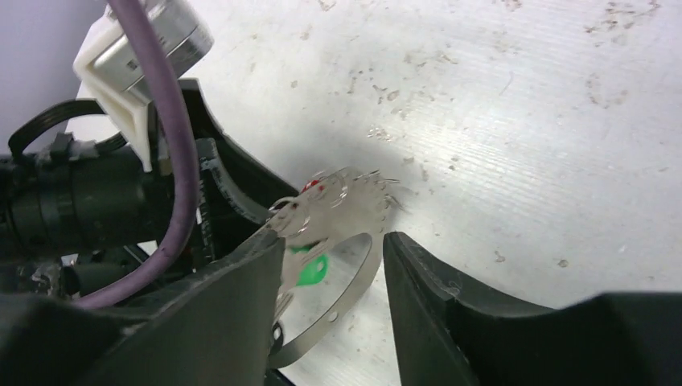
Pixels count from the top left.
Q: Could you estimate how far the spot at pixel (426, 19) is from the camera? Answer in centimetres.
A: The depth is 27.5 cm.
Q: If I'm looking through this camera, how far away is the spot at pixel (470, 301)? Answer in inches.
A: I'd say 2.8 in.
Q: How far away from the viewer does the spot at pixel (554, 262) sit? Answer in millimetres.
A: The spot at pixel (554, 262) sits about 223 mm away.
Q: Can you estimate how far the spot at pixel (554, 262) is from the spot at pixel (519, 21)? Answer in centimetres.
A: Around 16.8 cm.
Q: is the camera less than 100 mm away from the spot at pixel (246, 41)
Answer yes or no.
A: no
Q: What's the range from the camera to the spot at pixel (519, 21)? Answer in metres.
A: 0.244 m.
